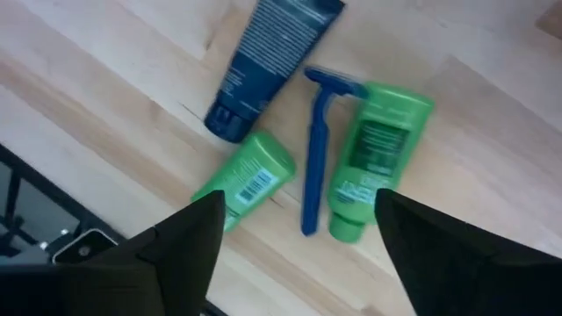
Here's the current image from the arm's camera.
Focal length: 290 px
the dark tube located at 287,26 up/down from approach axis (gripper frame)	Up by 7 centimetres
the green tube located at 387,125 L/R of the jaws	Right
fingertip plane to the green tube located at 387,125	5 centimetres
TCP approach distance the dark tube located at 287,26	8 centimetres
the green tube located at 387,125 vertical displacement from TCP boresight, wrist camera	Up by 2 centimetres
